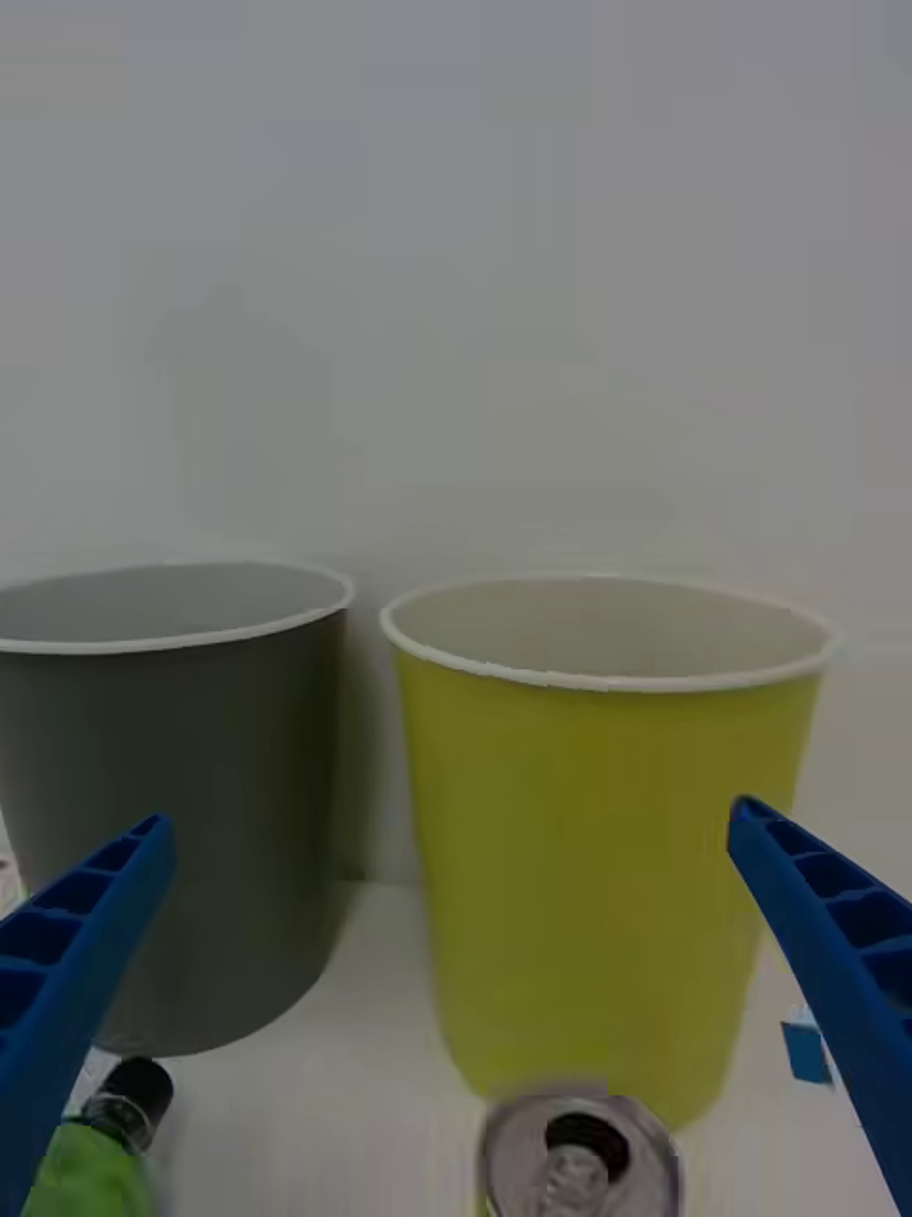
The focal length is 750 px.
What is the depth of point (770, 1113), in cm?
35.3
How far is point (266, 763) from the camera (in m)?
0.357
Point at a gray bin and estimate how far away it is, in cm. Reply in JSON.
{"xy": [227, 704], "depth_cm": 33.2}
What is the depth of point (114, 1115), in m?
0.294
